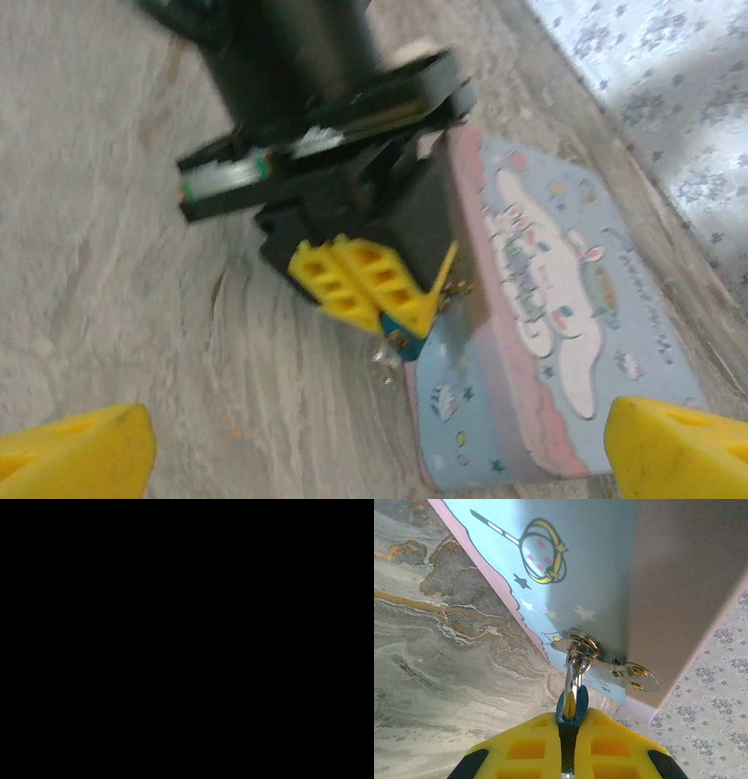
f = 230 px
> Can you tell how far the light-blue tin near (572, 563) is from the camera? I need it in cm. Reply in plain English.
About 5.4 cm from the camera.
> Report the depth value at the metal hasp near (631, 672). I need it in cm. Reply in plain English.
I'd say 9.0 cm.
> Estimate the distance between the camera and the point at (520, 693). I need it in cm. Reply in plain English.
14.8 cm from the camera.
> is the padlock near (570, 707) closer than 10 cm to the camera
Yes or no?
yes
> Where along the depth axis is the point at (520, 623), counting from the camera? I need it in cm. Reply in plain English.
11.4 cm.
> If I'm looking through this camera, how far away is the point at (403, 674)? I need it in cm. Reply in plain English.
Estimated at 7.5 cm.
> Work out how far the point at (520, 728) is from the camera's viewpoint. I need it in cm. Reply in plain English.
Depth: 7.5 cm.
